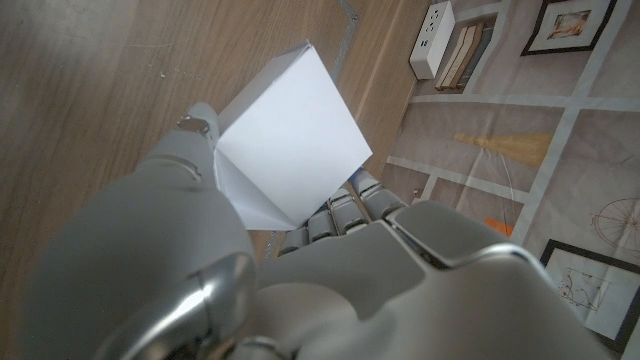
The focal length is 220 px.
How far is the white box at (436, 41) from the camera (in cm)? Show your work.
Actual size ≈ 7.1 cm
Edge pixels: (419, 34), (446, 45)
Size in pixels = √((446 − 419)² + (45 − 34)²) = 29 px
Distance = focal length × actual size ÷ size in pixels = 220 × 7.1 ÷ 29 = 53.9 cm
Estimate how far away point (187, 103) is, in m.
0.27
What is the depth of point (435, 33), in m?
0.51
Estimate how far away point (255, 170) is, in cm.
11.6
